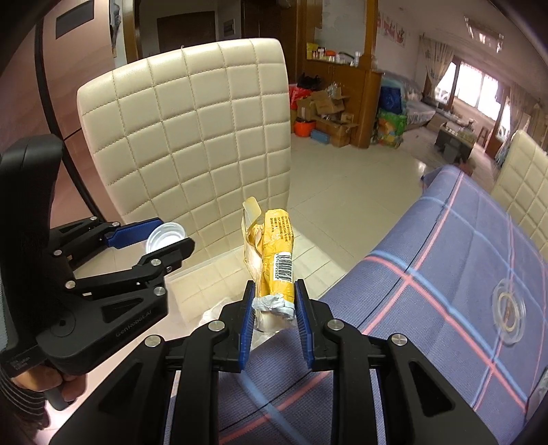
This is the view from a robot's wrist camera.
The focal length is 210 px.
Distance of the yellow snack wrapper from the lens? 123 mm.
Estimate the distance between the camera and the surface at (397,107). 1797 mm.
